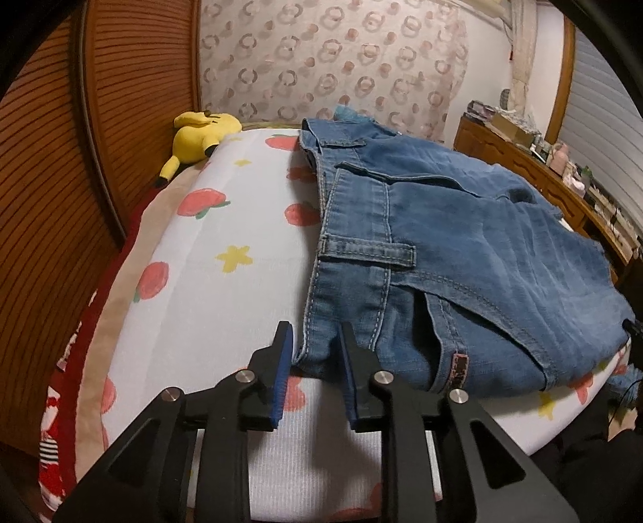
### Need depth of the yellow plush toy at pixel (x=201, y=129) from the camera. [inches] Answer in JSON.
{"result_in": 27.7}

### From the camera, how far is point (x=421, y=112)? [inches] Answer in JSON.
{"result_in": 64.4}

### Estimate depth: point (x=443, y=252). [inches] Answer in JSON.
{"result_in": 5.4}

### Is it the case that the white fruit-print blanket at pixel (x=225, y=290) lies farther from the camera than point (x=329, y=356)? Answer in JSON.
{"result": true}

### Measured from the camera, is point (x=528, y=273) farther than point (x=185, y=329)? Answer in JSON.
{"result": true}

